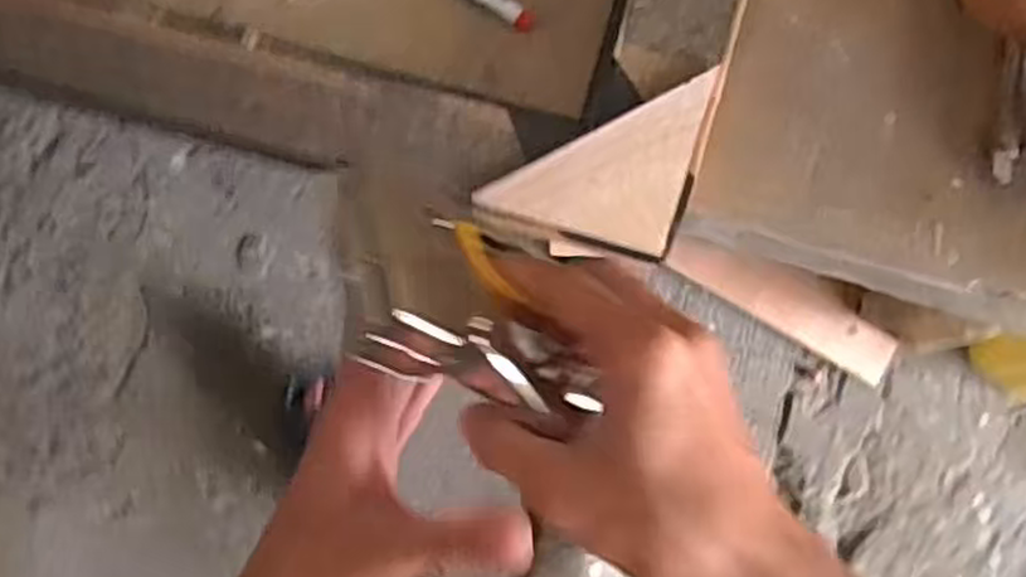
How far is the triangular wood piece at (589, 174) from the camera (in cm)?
51.9
